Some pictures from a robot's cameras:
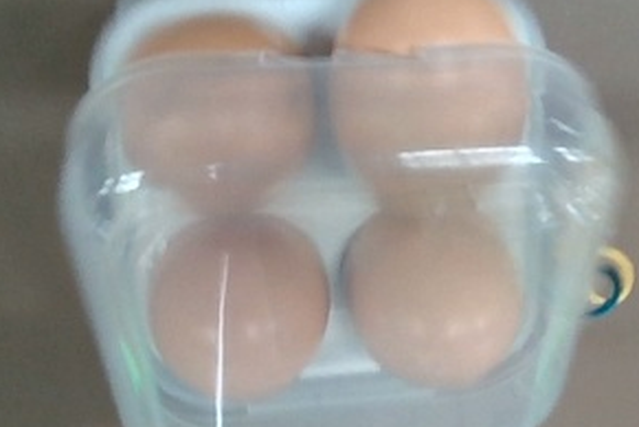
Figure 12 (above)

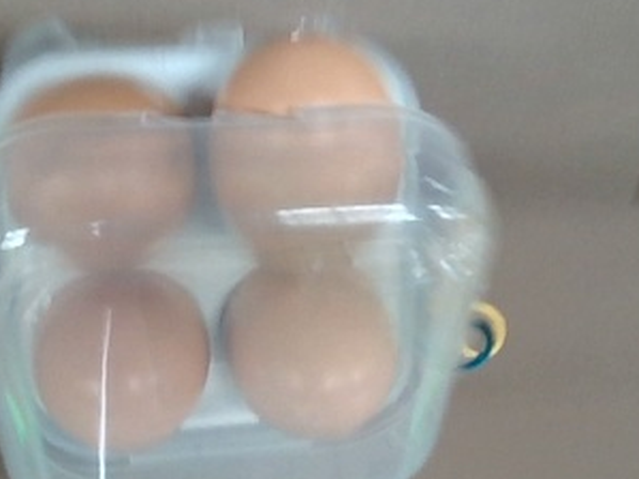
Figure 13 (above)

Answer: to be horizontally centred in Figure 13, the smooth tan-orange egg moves right.
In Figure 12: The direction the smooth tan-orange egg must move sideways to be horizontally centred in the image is right.
